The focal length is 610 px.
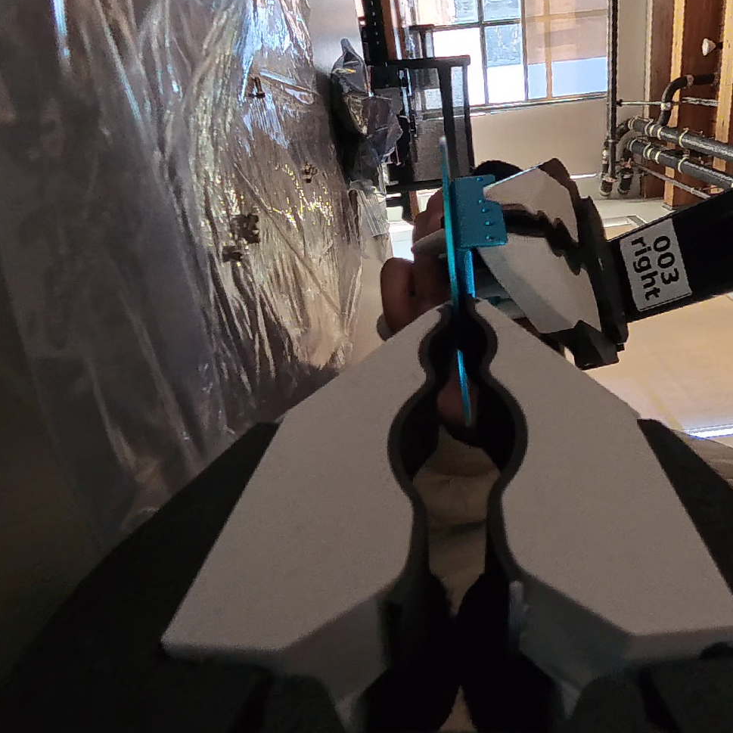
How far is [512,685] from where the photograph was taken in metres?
0.154

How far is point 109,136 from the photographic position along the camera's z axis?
3.72 inches

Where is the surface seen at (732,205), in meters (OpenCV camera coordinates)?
(0.166, -0.073, 0.251)

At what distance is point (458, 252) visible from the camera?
0.534 ft

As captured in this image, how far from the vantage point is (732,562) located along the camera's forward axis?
0.067m

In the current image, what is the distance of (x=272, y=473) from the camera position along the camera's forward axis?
0.089 m

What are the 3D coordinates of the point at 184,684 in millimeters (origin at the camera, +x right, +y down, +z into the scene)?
(-17, 32, 65)

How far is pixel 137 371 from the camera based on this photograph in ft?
0.355

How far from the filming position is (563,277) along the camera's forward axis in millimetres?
203

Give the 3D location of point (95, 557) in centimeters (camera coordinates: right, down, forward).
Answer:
(-3.9, 2.8, 9.9)

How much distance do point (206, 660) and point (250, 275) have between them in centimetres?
13.4

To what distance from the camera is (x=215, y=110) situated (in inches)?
6.81

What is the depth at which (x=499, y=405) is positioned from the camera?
0.101 m
